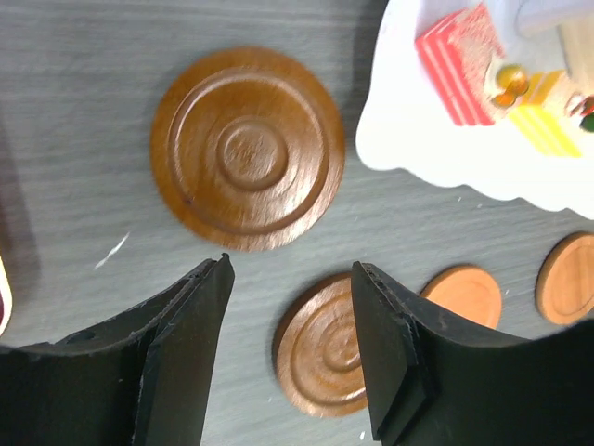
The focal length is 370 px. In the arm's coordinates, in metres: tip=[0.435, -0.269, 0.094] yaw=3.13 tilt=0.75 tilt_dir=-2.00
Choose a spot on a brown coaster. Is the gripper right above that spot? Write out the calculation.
Brown coaster: pixel (248, 135)
Where the gripper would land: (250, 235)
Offset right in the picture ≈ 0.000 m
Offset up in the picture ≈ 0.056 m
Picture right, in the arm's axes = (cos(yaw), sin(yaw)) = (cos(3.13), sin(3.13)) = (-1.000, 0.012)
Picture up, in the arm's axes = (-sin(yaw), cos(yaw)) = (-0.012, -1.000)
Move = offset right * picture right + offset up * picture up = 0.000 * (-1.000, 0.012) + 0.056 * (-0.012, -1.000) = (-0.001, -0.056) m
New position = tip + move = (0.435, -0.269) + (-0.001, -0.056) = (0.434, -0.325) m
Length of the move = sqrt((-0.001)^2 + (-0.056)^2) = 0.056 m
Lined up (within 0.02 m)? 0.056 >= 0.02, so no
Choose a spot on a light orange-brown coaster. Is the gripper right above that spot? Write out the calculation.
Light orange-brown coaster: pixel (566, 278)
Where the gripper would land: (250, 235)
Offset right in the picture ≈ 0.293 m
Offset up in the picture ≈ -0.065 m
Picture right, in the arm's axes = (cos(yaw), sin(yaw)) = (cos(3.13), sin(3.13)) = (-1.000, 0.012)
Picture up, in the arm's axes = (-sin(yaw), cos(yaw)) = (-0.012, -1.000)
Move = offset right * picture right + offset up * picture up = 0.293 * (-1.000, 0.012) + (-0.065) * (-0.012, -1.000) = (-0.292, 0.069) m
New position = tip + move = (0.435, -0.269) + (-0.292, 0.069) = (0.143, -0.200) m
Length of the move = sqrt((-0.292)^2 + 0.069^2) = 0.300 m
Lined up (within 0.02 m)? 0.300 >= 0.02, so no
